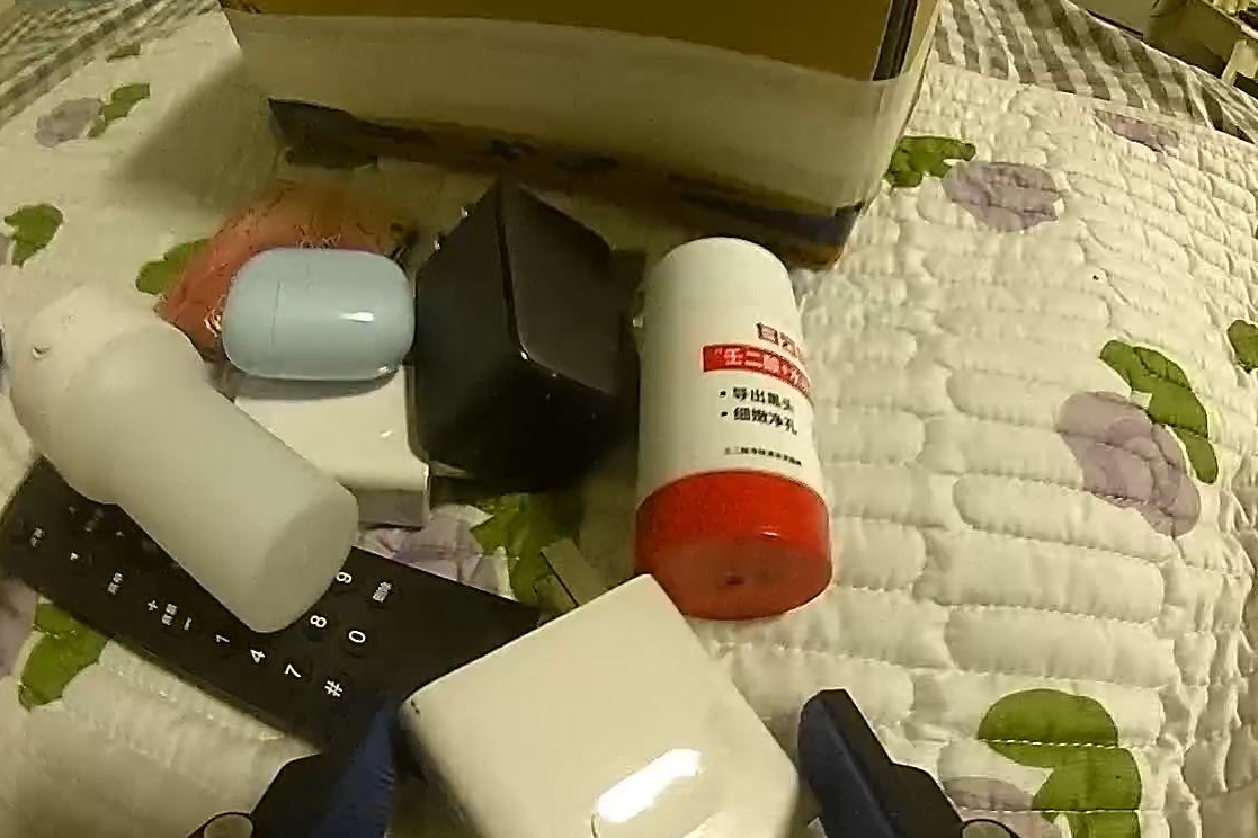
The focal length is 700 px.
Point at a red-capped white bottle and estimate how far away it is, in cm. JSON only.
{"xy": [729, 422], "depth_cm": 11.7}
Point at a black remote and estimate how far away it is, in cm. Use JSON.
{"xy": [250, 625], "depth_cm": 11.7}
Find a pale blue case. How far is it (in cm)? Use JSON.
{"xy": [318, 315], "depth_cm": 14.6}
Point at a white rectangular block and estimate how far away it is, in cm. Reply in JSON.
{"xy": [599, 805], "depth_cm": 9.1}
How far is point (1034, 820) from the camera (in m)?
0.11
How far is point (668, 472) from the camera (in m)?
0.12
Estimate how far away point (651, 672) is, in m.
0.10
